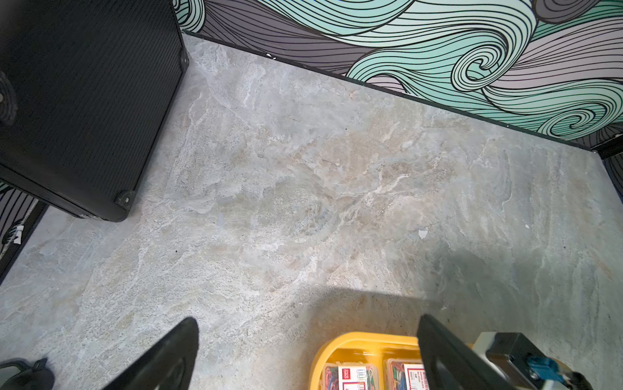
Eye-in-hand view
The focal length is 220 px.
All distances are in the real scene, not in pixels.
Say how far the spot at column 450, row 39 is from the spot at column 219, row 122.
Roughly 488 mm.
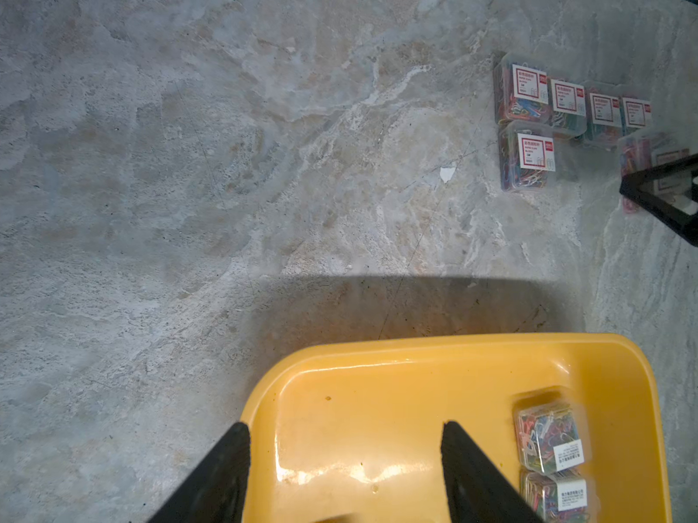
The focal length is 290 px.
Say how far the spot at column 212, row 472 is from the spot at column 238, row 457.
Roughly 13 mm.
